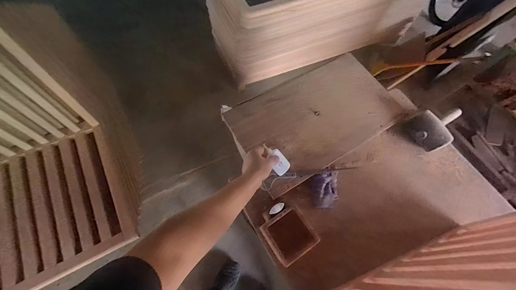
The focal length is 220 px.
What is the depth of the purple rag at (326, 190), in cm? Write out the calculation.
Edges: (325, 172), (325, 208)
Physical size ~ 11.5 cm
Apparent size = 208 - 172 = 36 px
Distance = focal length * physical size / apparent size = 220 * 11.5 / 36 = 70.3 cm
